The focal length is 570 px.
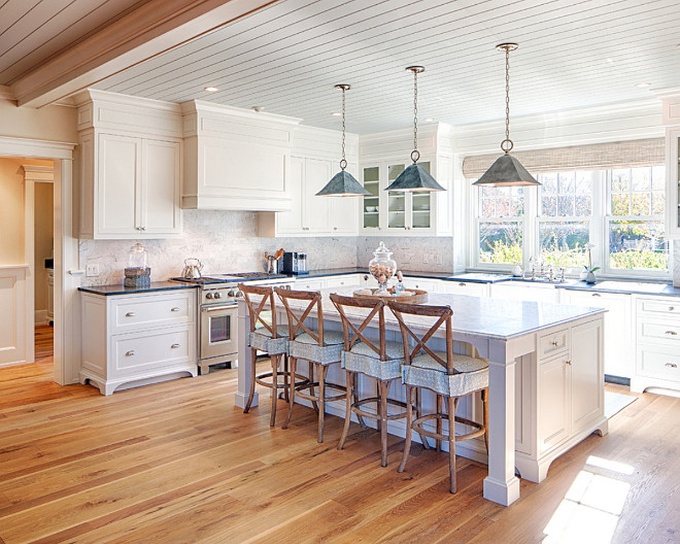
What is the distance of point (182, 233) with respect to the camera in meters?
5.81

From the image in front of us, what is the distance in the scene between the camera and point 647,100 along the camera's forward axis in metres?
5.09

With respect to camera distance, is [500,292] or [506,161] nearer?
[506,161]

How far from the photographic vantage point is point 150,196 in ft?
17.4

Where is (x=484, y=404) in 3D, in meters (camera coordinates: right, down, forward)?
(0.84, 0.77, 3.33)

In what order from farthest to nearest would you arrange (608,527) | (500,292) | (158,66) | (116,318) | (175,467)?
(500,292) → (116,318) → (158,66) → (175,467) → (608,527)

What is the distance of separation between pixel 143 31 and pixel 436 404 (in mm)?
2737

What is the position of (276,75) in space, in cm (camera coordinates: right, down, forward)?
(-48, -149, 437)

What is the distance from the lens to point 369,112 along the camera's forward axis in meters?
5.73

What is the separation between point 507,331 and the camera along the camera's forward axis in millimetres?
2973

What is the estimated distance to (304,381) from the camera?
4.17 metres

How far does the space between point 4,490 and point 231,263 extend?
3.56 metres

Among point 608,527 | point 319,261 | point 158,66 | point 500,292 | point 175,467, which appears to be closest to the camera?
point 608,527

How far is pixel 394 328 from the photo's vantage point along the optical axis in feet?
11.3

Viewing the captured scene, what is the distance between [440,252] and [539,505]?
13.9 ft

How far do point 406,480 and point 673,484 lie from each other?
1.42m

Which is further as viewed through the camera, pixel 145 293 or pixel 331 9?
pixel 145 293

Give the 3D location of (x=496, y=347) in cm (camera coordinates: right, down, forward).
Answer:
(79, 38, 290)

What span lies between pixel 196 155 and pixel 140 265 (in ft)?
3.88

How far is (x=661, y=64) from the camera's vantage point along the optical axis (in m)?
4.07

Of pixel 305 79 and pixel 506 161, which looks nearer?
pixel 506 161

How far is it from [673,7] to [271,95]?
3.08 m

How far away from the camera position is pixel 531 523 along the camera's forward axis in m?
2.68
